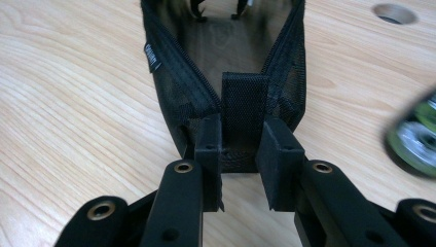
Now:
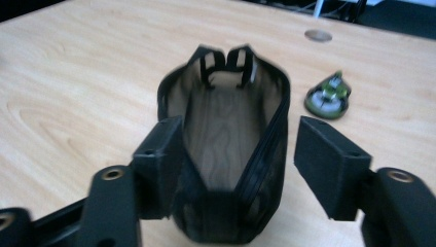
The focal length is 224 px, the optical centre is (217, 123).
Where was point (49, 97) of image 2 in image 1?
out of view
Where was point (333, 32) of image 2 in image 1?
[419, 8]
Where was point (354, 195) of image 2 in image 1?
on the gripper
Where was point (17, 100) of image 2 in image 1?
out of view
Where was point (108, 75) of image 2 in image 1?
[76, 67]
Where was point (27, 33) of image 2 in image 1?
out of view
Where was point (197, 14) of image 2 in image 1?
out of view
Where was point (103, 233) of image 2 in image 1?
on the gripper
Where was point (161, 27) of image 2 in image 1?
out of view
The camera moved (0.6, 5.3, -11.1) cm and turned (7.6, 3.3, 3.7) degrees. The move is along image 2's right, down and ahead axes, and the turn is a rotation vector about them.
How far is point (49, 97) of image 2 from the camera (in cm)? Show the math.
Match in image 1: out of view, so can't triangulate
Depth ≈ 28.9 cm
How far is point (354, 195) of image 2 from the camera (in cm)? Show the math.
Match in image 1: it moves with the camera, so can't triangulate
Depth ≈ 7.2 cm
